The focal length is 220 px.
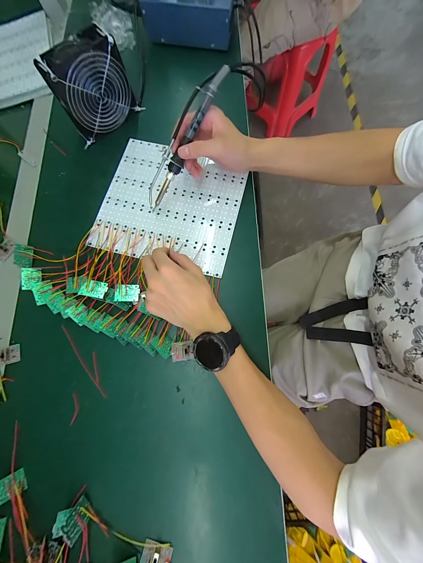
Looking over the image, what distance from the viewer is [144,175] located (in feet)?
1.337

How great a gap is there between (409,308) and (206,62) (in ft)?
2.090

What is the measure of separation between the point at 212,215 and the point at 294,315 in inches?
11.32

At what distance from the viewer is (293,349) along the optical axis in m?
0.456

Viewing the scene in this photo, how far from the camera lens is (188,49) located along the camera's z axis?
486mm

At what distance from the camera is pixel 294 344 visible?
1.500ft

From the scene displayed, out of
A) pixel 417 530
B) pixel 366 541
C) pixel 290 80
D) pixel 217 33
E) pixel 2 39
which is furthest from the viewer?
pixel 290 80

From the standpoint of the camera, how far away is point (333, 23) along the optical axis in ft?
2.881

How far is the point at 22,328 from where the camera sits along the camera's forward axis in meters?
0.349

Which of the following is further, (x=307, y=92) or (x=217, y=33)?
(x=307, y=92)

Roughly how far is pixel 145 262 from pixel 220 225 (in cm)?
14.4

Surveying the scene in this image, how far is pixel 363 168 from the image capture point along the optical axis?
0.359 m

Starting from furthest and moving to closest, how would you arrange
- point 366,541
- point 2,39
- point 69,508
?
1. point 2,39
2. point 69,508
3. point 366,541

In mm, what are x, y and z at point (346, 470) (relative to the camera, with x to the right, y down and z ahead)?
(152, 212, 248)

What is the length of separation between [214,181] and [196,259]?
0.150 meters

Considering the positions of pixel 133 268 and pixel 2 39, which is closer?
pixel 133 268

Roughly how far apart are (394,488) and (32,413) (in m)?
0.445

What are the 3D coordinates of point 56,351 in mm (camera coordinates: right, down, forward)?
(-242, 110, 346)

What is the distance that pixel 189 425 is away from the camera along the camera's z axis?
0.312m

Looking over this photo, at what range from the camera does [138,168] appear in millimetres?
413

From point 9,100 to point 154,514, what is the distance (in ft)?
2.557

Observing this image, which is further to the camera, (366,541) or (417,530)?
(366,541)

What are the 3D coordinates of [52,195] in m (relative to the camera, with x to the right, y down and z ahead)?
(-0.292, -0.158, 0.407)
